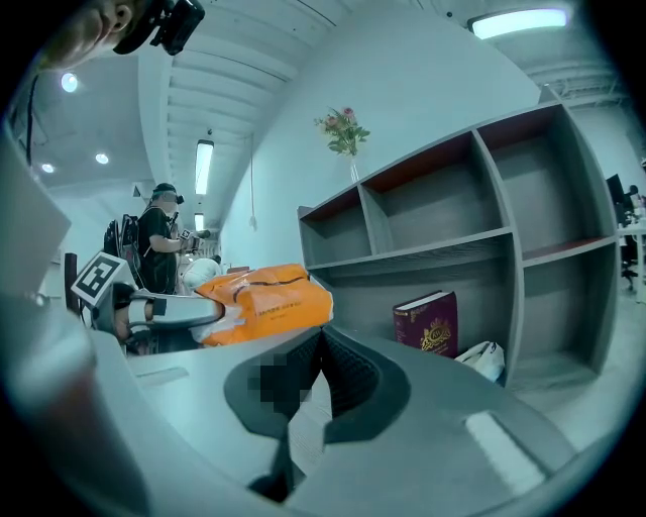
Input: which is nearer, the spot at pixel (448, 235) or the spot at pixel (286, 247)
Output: the spot at pixel (448, 235)
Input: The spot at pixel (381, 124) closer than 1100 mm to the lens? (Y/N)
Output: Y
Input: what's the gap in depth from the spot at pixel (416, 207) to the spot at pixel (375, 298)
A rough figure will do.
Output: 113 mm
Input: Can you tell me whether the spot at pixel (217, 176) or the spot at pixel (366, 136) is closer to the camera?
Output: the spot at pixel (366, 136)
